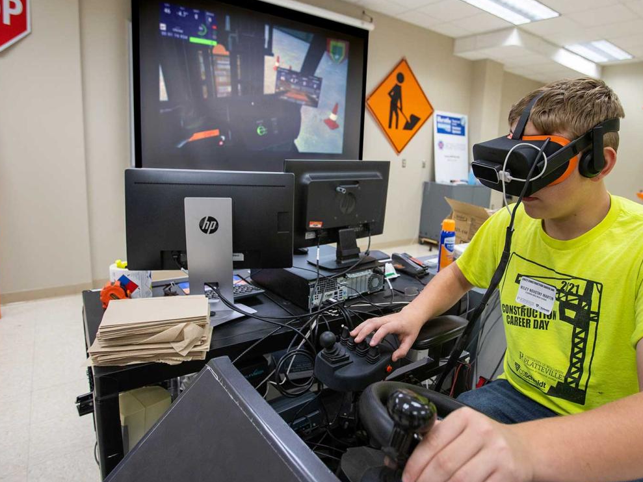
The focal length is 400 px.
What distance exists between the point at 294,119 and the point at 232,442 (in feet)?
12.1

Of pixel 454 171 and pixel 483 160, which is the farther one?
pixel 454 171

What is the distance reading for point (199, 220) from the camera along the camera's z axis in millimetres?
1314

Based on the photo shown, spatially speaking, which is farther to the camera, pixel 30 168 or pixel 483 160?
pixel 30 168

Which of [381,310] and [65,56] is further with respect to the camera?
[65,56]

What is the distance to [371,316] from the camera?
4.73 feet

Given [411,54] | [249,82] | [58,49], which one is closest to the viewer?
[58,49]

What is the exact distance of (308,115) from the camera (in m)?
4.14

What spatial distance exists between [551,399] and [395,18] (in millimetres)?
4718

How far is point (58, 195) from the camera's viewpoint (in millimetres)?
3213

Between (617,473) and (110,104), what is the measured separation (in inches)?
146

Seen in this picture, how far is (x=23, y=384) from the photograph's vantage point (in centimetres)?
224

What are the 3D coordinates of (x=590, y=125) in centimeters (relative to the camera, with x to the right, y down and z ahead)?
(59, -26, 82)

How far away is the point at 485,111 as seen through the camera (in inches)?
217

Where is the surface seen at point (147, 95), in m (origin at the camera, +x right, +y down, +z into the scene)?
(-1.36, -1.16, 3.25)

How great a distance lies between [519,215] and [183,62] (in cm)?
311

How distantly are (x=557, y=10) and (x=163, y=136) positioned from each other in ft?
13.2

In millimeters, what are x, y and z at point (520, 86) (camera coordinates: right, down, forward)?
(3337, -2590, 6357)

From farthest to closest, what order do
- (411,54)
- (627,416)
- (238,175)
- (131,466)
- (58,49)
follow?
(411,54)
(58,49)
(238,175)
(131,466)
(627,416)

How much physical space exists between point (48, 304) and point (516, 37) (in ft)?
17.7

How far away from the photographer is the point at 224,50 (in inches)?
138

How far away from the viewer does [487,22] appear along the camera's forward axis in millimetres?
4397

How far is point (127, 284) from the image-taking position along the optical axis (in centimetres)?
140
